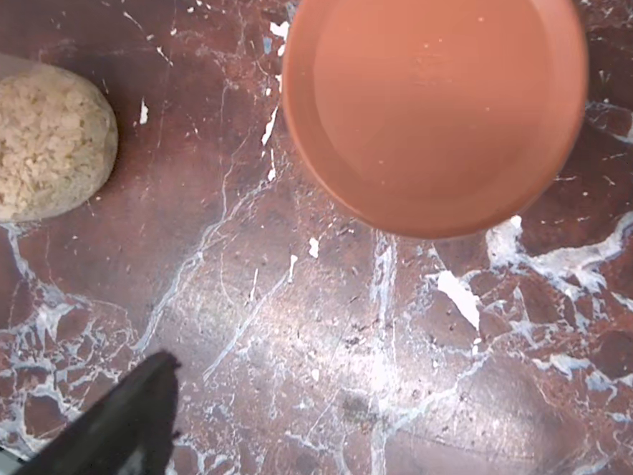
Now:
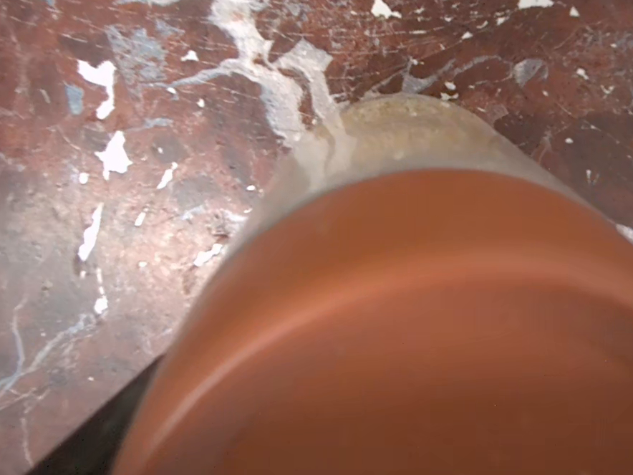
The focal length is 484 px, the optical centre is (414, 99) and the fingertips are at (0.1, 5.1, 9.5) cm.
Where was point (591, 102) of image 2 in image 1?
[596, 20]
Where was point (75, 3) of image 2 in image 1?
out of view
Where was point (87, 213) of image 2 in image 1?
[268, 113]
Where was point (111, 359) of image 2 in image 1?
[275, 212]
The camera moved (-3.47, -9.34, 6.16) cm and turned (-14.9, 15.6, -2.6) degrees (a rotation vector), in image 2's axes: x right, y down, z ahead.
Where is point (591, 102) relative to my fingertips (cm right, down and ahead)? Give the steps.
In image 1: (596, 20)
Lens distortion: small
Corrected for the turn = (596, 20) rotated by (14.9, -15.6, 2.6) degrees = (470, -103)
Shift in y = -103 − 102 = -205 px
Pixels from centre = -103 − 99 = -202 px
Depth = (focal length × move down − pixels from centre × move ahead) ÷ shift = (484 × (-9.34) − (-202) × 6.16) ÷ (-205) = (-4520.56 − (-1244.32)) ÷ (-205) = -3276.24 ÷ (-205) = 16.0 cm
Right of the camera = (x − centre x) × depth ÷ focal length = (591 − 414) × 16.0 ÷ 484 = 5.9 cm
Down from the camera = (y − centre y) × depth ÷ focal length = (102 − 99) × 16.0 ÷ 484 = 0.1 cm
Offset = (right, down, depth) − fingertips = (5.9, 0.1, 16.0) − (0.1, 5.1, 9.5) = (5.8, -5.0, 6.5) cm
Between the fingers? no
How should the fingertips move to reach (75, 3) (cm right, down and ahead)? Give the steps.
In image 1: out of view, so can't triangulate
Depth by eye ≈ 14.6 cm
Right of the camera ≈ -10.2 cm
Down from the camera ≈ -2.7 cm
Offset = (right, down, depth) − fingertips = (-10.2, -2.7, 14.6) − (0.1, 5.1, 9.5) = (-10.3, -7.8, 5.1) cm
Between the fingers? no
